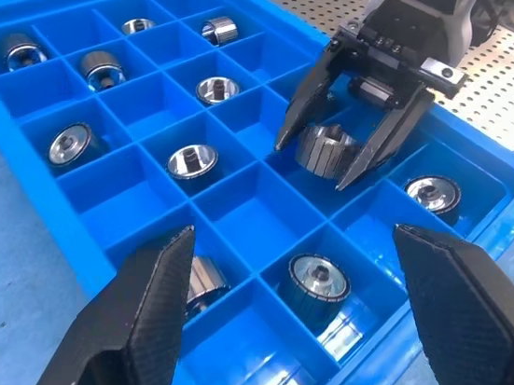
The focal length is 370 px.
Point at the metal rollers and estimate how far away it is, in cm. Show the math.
Position in the image: (191, 160)
Endpoints: (167, 162), (215, 162)
Size in pixels = 215 - 167 = 48 px
Actual size ≈ 3.2 cm
Depth = focal length * actual size / size in pixels = 370 * 3.2 / 48 = 24.7 cm
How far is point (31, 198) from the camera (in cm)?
17.9
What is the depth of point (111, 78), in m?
0.285
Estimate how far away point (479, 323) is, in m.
0.065
